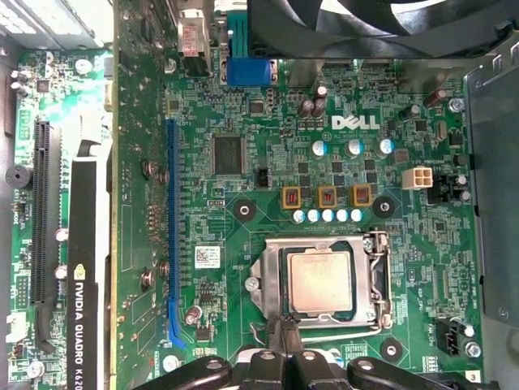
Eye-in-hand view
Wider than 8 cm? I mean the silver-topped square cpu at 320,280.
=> No.
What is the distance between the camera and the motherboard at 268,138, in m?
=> 0.174 m.
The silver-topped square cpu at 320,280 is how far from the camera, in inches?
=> 6.5 in.
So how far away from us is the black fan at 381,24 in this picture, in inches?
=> 4.7 in.
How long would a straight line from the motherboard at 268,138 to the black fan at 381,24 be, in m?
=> 0.076 m.
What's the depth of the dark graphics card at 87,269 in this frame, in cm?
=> 9.7 cm.
